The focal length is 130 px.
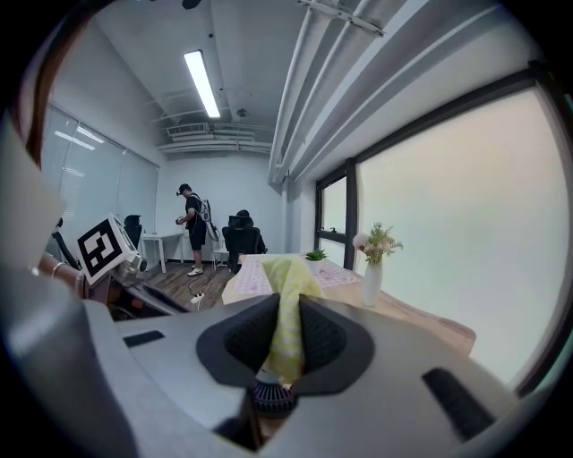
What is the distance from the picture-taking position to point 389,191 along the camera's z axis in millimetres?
951

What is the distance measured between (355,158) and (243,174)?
8.562 feet

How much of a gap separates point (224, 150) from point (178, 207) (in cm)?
180.6

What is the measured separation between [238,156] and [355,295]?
361.4cm

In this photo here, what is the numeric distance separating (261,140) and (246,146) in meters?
0.37

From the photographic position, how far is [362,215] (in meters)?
1.32

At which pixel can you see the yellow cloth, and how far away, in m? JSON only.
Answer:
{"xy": [288, 300], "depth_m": 0.098}

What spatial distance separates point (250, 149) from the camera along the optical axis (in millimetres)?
2766

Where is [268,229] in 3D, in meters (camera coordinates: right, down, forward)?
(-0.519, -0.004, 3.198)

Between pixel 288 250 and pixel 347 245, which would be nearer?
pixel 347 245

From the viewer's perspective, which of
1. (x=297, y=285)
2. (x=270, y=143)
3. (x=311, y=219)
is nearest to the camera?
(x=297, y=285)

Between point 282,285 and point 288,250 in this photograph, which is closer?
point 282,285

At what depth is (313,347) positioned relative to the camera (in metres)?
0.08

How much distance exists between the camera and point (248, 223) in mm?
1780

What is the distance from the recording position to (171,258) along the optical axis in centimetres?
276.6

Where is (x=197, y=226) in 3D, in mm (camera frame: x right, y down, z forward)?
(-1759, -55, 2289)

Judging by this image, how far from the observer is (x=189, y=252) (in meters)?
2.89

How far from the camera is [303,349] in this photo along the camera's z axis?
8.9 centimetres
